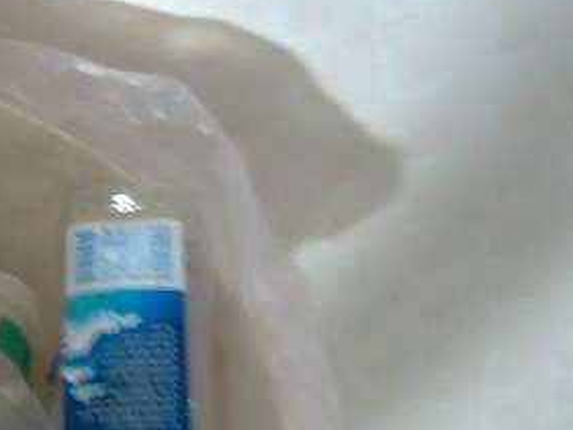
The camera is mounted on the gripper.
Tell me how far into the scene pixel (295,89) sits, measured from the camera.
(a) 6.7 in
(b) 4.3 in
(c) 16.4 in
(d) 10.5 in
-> (c) 16.4 in
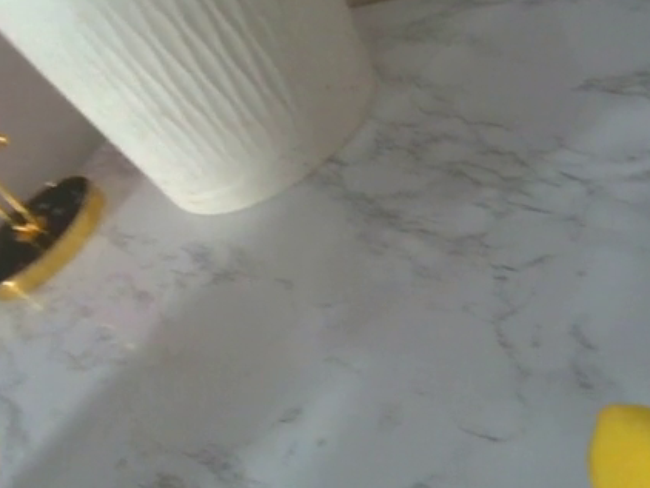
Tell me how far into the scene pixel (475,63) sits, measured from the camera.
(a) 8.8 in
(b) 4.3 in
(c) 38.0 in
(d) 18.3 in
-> (d) 18.3 in
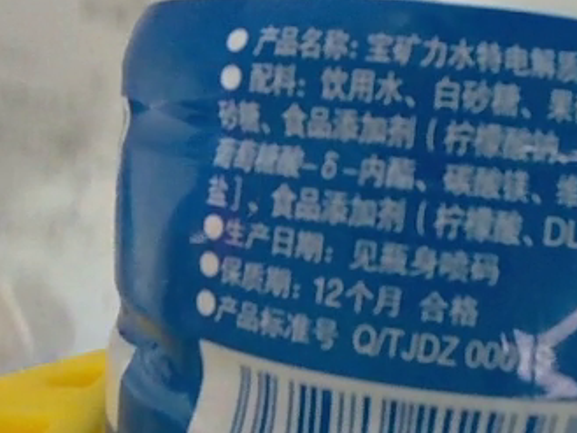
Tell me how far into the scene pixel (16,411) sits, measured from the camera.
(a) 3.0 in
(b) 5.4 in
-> (a) 3.0 in
